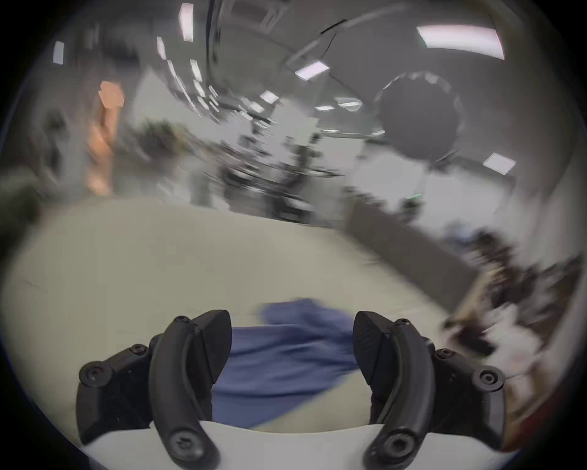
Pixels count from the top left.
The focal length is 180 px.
Which is the more distant of the blurred shirt at (x=286, y=356) and the spot at pixel (x=404, y=243)?
=> The spot at pixel (x=404, y=243)
farther from camera: the spot at pixel (x=157, y=218) or the spot at pixel (x=184, y=272)?
=> The spot at pixel (x=157, y=218)
In three-dimensional space, how far apart are the spot at pixel (x=313, y=105) and the blurred shirt at (x=286, y=356) in cm? Roughly is fine.
=> About 713 cm
Give me the range from the camera to the spot at pixel (x=175, y=257). (Unit: cm) Roughly is fine.
=> About 54 cm
Determine whether the spot at pixel (x=306, y=117) is positioned at a distance of less than 1000 cm from the camera.
=> Yes
Is the spot at pixel (x=333, y=348) set back farther from the camera than the spot at pixel (x=313, y=105)?
=> No
